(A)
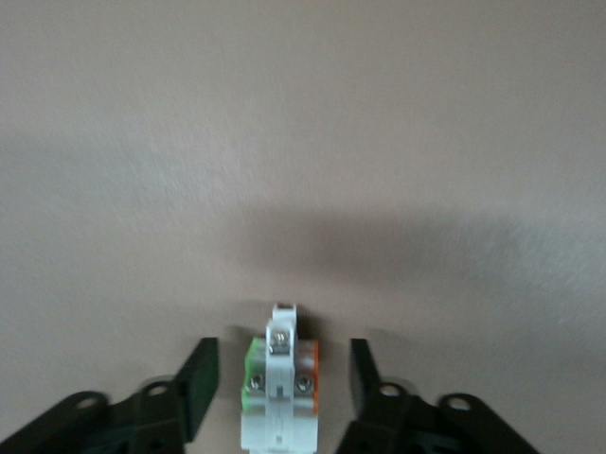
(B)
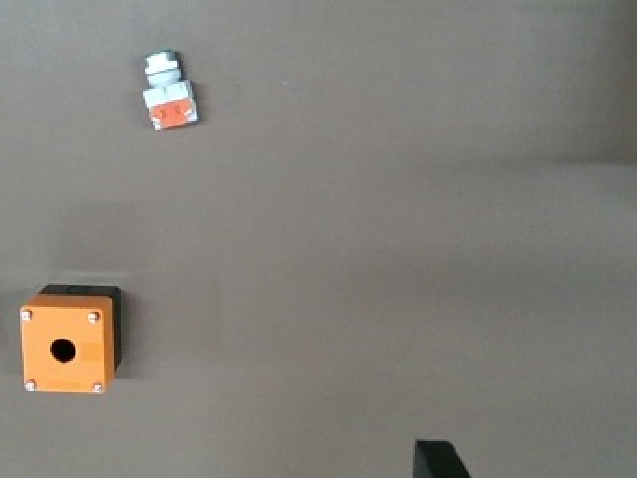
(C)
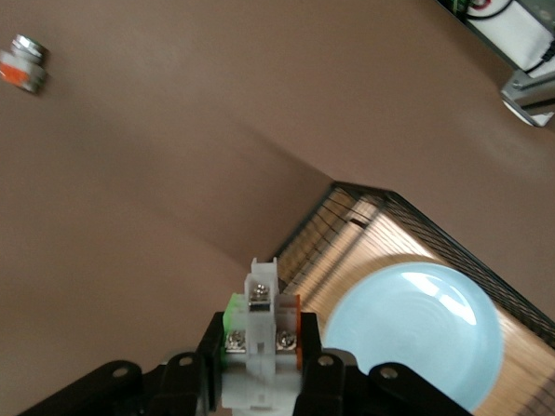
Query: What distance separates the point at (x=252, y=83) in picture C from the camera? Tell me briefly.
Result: It's roughly 19.8 inches from the lens.
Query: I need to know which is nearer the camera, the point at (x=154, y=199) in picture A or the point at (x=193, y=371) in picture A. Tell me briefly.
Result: I'd say the point at (x=193, y=371) in picture A.
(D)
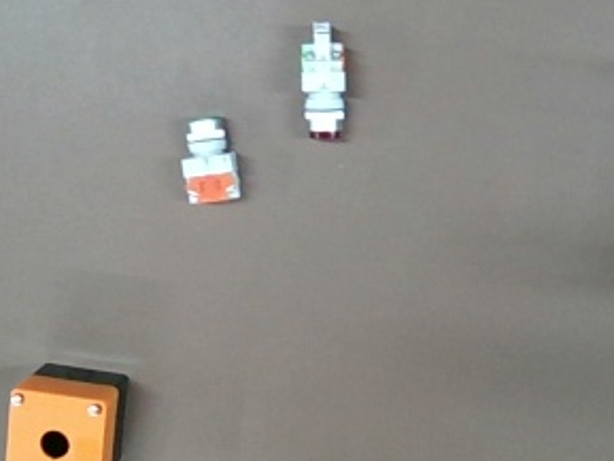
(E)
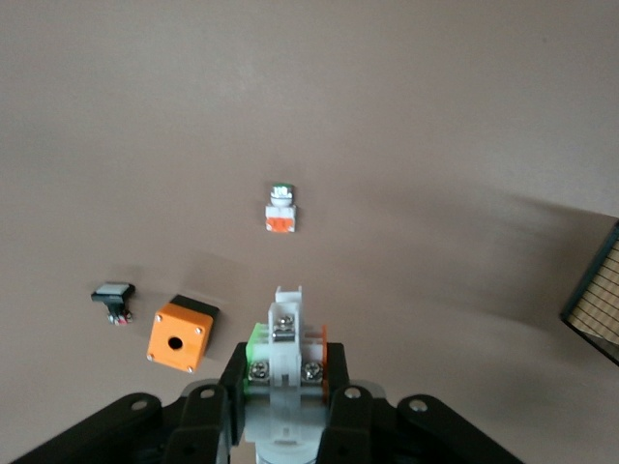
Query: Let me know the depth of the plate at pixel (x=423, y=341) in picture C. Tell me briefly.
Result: Looks like 14.6 inches.
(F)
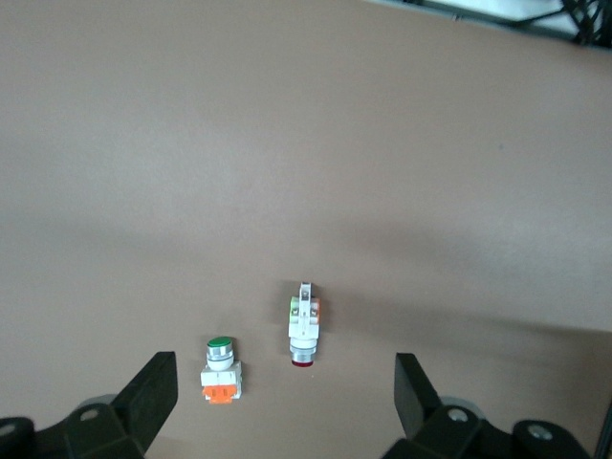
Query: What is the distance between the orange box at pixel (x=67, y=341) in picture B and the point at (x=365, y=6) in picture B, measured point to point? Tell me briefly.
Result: I get 15.0 inches.
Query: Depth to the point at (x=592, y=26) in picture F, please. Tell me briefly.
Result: Estimated at 14.4 inches.
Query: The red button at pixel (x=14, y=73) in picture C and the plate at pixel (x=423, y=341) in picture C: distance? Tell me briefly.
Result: Looks like 23.3 inches.
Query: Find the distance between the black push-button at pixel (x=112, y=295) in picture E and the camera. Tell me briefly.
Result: The black push-button at pixel (x=112, y=295) in picture E sits about 21.4 inches away.
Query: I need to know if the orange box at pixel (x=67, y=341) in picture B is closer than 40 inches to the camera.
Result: yep
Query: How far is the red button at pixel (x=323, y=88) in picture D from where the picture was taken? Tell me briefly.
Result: It's roughly 23.1 inches from the lens.
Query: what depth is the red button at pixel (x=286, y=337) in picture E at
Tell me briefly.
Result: Around 5.5 inches.
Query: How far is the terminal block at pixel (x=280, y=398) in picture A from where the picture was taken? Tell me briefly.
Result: Maybe 5.5 inches.
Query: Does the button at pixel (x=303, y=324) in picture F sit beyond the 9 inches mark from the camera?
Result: yep
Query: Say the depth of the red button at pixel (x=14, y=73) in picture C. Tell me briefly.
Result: 18.6 inches or so.
